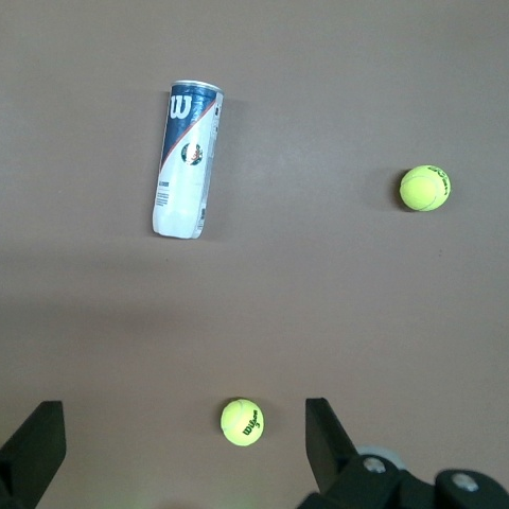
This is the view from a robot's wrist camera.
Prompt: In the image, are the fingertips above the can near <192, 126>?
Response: no

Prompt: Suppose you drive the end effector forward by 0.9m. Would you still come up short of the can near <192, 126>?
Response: no

